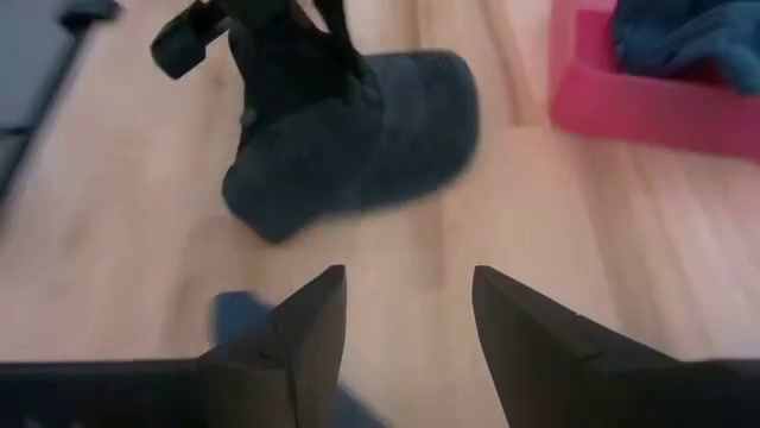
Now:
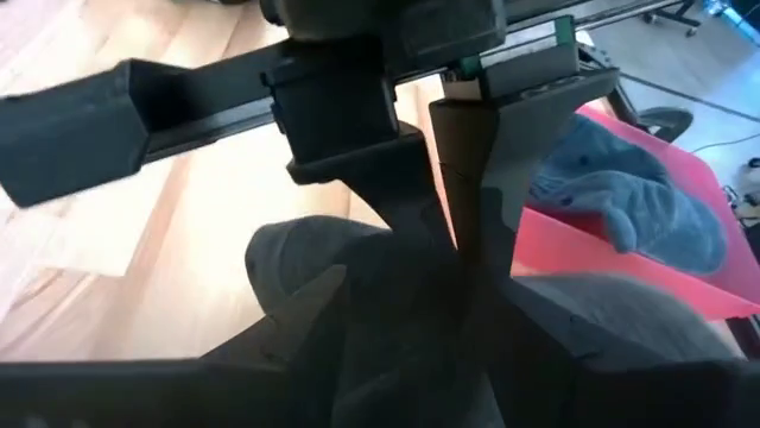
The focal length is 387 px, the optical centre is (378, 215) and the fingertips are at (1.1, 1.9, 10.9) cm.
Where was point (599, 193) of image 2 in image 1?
[710, 34]
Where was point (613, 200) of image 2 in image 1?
[730, 36]
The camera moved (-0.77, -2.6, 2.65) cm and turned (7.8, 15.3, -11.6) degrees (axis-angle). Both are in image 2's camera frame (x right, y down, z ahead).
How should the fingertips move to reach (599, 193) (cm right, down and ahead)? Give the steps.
Same point in image 1: (710, 34)
Lens distortion: small
With the camera's turn undone = (710, 34) rotated by (-7.8, -15.3, 11.6) degrees = (571, 165)
Shift in x = 571 − 599 = -28 px
Pixels from centre = 571 − 378 = 193 px
Depth = (focal length × move right − pixels from centre × move ahead) / shift = (387 × (-0.77) − 193 × 2.65) / (-28) = (-297.99 − 511.45) / (-28) = -809.44 / (-28) = 28.9 cm
Right of the camera = (x − centre x) × depth / focal length = (599 − 378) × 28.9 / 387 = 16.5 cm
Down from the camera = (y − centre y) × depth / focal length = (193 − 215) × 28.9 / 387 = -1.6 cm
From the fingertips = (right, down, depth) − fingertips = (16.5, -1.6, 28.9) − (1.1, 1.9, 10.9) = (15.4, -3.5, 18.0) cm
Between the fingers? no
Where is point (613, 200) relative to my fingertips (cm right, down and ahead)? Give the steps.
Same point in image 1: (730, 36)
Lens distortion: small
With the camera's turn undone = (730, 36) rotated by (-7.8, -15.3, 11.6) degrees = (584, 170)
Shift in y = 170 − 200 = -30 px
Pixels from centre = 170 − 215 = -45 px
Depth = (focal length × move down − pixels from centre × move ahead) / shift = (387 × (-2.6) − (-45) × 2.65) / (-30) = (-1006.2 − (-119.25)) / (-30) = -886.95 / (-30) = 29.6 cm
Right of the camera ≈ 18.1 cm
Down from the camera ≈ -1.2 cm
From the fingertips = (right, down, depth) − fingertips = (18.1, -1.2, 29.6) − (1.1, 1.9, 10.9) = (17.0, -3.1, 18.7) cm
Between the fingers? no
